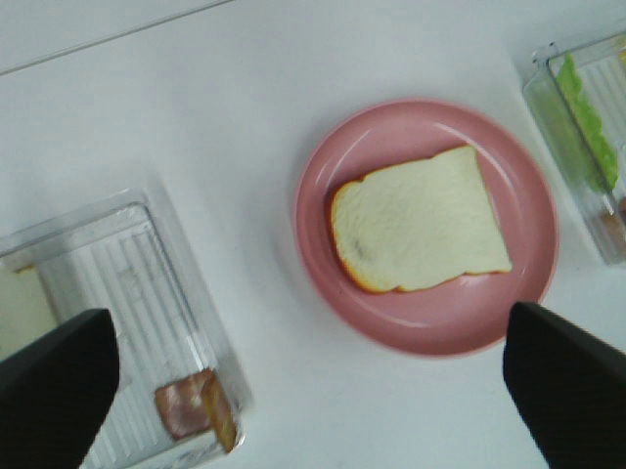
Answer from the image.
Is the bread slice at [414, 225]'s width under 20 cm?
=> yes
